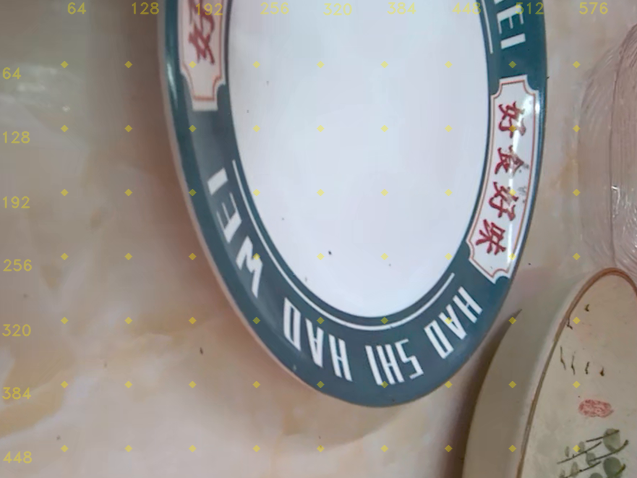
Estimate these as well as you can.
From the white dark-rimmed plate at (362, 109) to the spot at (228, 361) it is 82 mm.
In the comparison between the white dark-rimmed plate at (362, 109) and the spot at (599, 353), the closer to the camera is the white dark-rimmed plate at (362, 109).
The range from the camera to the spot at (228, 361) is 129 mm.
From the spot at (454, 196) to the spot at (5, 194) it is 159 mm.
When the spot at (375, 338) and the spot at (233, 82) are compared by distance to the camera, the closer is the spot at (233, 82).
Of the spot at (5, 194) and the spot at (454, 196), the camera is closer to the spot at (5, 194).
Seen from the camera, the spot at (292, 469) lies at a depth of 151 mm.
